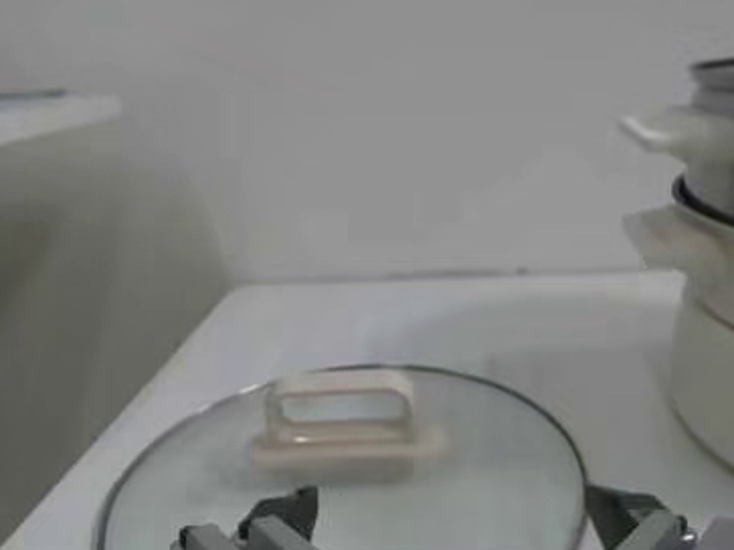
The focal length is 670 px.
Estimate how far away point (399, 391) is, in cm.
36.8
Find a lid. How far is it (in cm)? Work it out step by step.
Location: (441, 464)
Endpoints: (95, 545), (565, 433)
Apparent size = sqrt((565 - 95)^2 + (545 - 433)^2) = 483 px
Actual size ≈ 28.0 cm
Depth = focal length * actual size / apparent size = 670 * 28.0 / 483 = 38.8 cm
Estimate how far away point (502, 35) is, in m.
0.635
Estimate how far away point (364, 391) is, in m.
0.369
